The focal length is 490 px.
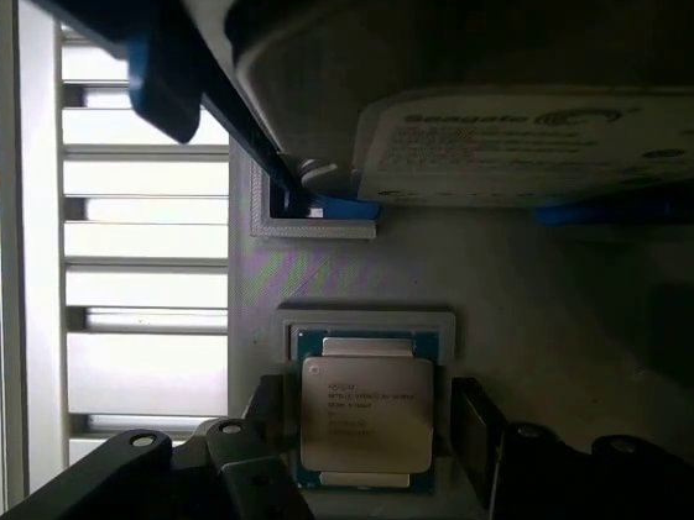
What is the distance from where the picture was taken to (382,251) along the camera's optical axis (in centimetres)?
16.5

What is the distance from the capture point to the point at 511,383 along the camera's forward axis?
0.168 metres

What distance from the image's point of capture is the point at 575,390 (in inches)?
6.63

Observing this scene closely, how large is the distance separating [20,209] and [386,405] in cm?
14.8

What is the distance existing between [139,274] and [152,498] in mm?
100

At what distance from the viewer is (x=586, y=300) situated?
166 millimetres

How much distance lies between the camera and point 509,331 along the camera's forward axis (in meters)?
0.167

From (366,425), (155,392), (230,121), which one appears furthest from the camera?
(155,392)

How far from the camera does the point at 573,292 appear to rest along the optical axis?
0.166 m

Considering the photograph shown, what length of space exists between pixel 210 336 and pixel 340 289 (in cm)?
5.1

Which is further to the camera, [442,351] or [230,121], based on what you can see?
[442,351]

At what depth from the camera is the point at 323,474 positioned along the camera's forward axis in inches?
6.19

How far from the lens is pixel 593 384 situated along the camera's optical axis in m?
0.168

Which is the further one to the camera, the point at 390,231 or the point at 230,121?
the point at 390,231

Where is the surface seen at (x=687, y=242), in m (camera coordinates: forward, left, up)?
(0.165, -0.113, 0.006)

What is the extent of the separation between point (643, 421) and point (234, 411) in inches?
5.51

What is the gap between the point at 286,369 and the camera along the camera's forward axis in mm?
165

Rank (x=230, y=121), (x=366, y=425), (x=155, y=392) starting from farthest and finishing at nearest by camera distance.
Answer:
(x=155, y=392), (x=366, y=425), (x=230, y=121)

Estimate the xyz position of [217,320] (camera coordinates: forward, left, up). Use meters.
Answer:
(0.173, 0.047, -0.022)

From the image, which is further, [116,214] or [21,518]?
[116,214]

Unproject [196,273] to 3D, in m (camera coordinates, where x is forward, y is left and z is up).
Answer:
(0.172, 0.054, -0.005)

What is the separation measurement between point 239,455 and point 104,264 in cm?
11.1

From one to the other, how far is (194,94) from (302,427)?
0.130 m
